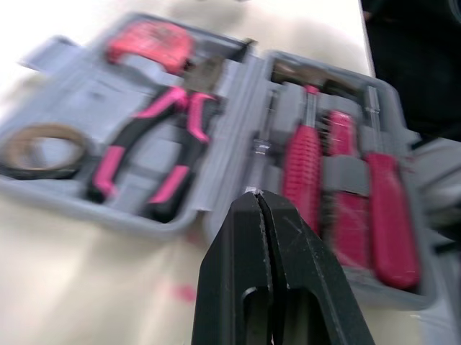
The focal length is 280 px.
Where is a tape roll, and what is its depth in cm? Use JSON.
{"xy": [18, 147], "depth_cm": 14.6}
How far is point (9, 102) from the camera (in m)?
0.182
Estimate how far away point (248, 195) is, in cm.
8.9
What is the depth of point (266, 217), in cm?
7.4
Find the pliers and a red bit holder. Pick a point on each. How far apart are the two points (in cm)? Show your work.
Pliers: at (274, 287), depth ≈ 5.9 cm
Red bit holder: at (166, 43), depth ≈ 22.4 cm
Offset across the image ≈ 14.3 cm
Depth offset = 22.4 - 5.9 = 16.5 cm
Straight-line distance = sqrt(offset across the image^2 + depth offset^2) = sqrt(14.3^2 + 16.5^2) = 21.8 cm
